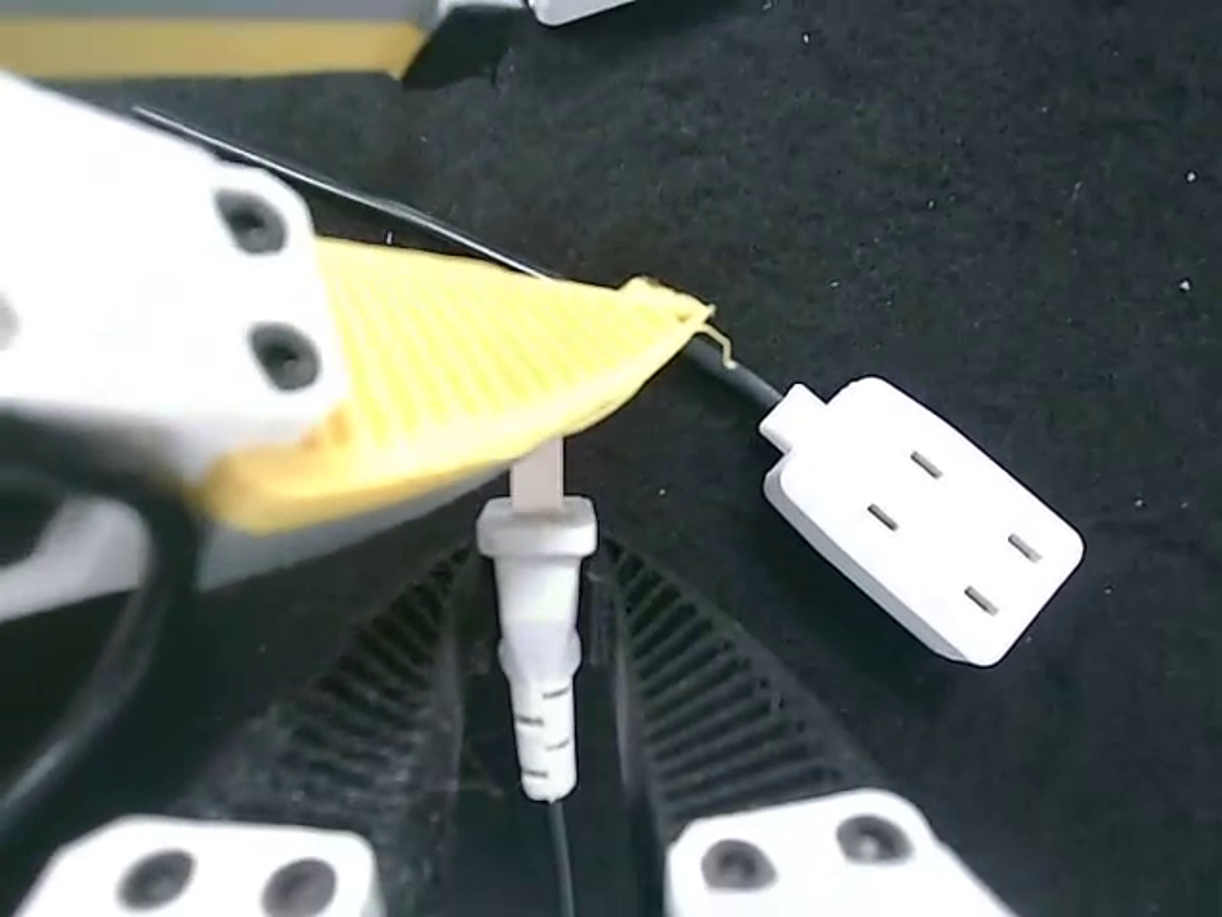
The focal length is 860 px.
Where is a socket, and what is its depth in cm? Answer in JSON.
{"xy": [925, 516], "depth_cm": 15.2}
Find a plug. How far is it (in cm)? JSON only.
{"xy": [543, 631], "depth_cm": 11.8}
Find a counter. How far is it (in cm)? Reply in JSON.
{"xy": [1068, 230], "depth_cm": 17.6}
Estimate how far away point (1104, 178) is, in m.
0.177
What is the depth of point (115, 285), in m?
0.050
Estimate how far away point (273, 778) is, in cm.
8.2
